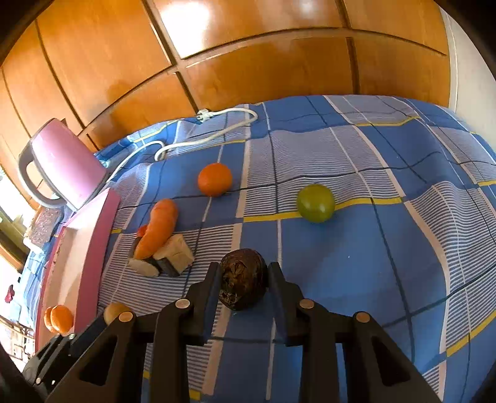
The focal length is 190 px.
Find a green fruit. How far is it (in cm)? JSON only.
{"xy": [315, 203], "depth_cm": 14.3}
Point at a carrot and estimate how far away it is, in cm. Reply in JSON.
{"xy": [158, 228], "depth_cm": 15.5}
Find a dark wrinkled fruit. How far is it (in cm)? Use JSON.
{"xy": [243, 282], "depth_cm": 11.0}
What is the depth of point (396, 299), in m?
0.09
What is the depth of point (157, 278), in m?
0.17
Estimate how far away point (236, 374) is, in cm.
9.1
